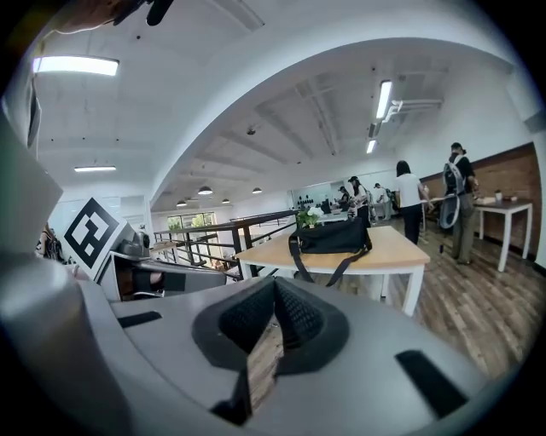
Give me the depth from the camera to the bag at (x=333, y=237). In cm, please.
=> 71.7
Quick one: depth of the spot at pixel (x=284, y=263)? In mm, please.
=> 731
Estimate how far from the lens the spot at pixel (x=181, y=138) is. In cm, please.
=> 159.1
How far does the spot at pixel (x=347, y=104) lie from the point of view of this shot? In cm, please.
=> 239.3
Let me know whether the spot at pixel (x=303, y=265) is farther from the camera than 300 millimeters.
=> Yes.
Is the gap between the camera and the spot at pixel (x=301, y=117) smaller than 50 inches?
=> No.
